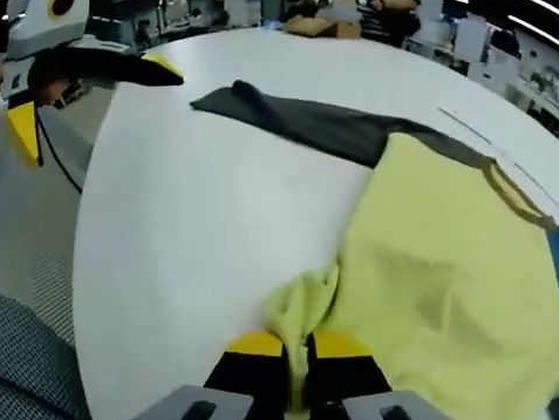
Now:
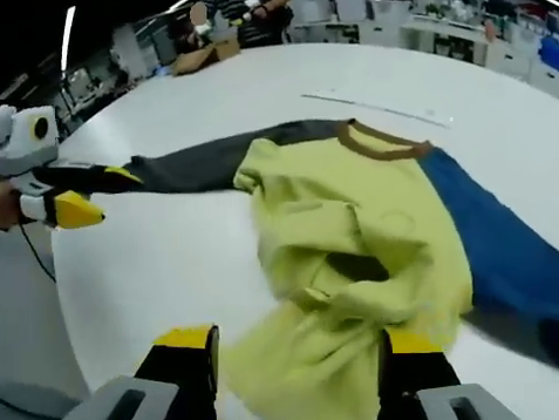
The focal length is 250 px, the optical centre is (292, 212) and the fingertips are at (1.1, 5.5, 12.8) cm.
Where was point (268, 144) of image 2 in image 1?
[415, 143]
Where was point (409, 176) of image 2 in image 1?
[537, 242]
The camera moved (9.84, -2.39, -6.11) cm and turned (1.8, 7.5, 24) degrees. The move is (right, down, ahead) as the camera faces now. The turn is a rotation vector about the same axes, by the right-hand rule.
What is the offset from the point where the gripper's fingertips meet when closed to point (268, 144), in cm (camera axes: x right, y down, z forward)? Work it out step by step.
In image 1: (415, 143)
Lens distortion: too large to triangulate
Depth by eye ≈ 30.5 cm
Right of the camera ≈ -3.0 cm
Down from the camera ≈ -8.6 cm
From the fingertips = (right, down, depth) - fingertips = (-3.0, -8.6, 30.5) - (1.1, 5.5, 12.8) = (-4.1, -14.1, 17.7) cm
Between the fingers? no
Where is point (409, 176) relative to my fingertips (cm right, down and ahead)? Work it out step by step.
In image 1: (537, 242)
Lens distortion: too large to triangulate
Depth by eye ≈ 25.3 cm
Right of the camera ≈ 13.0 cm
Down from the camera ≈ -4.0 cm
From the fingertips = (right, down, depth) - fingertips = (13.0, -4.0, 25.3) - (1.1, 5.5, 12.8) = (11.9, -9.5, 12.5) cm
Between the fingers? no
